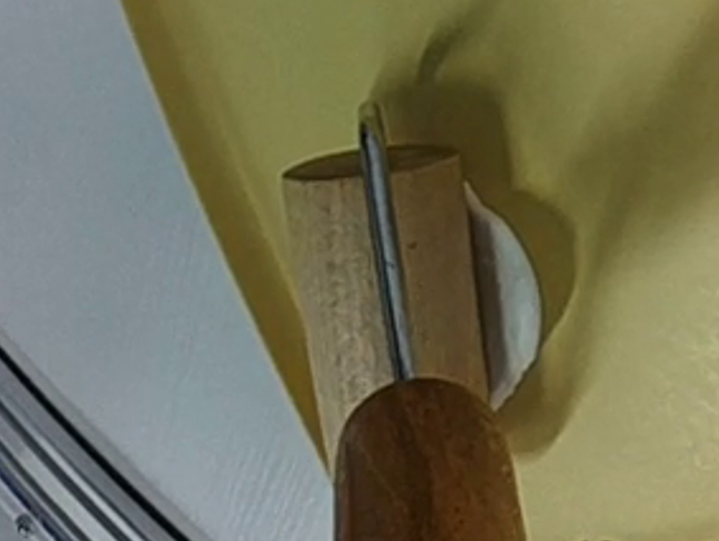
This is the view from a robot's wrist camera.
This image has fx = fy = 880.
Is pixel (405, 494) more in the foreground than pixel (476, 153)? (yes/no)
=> yes
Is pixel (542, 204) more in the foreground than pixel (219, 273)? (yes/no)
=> yes
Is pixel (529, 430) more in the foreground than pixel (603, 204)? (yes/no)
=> no
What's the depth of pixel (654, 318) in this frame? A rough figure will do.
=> In this image, the depth of pixel (654, 318) is roughly 19 cm.
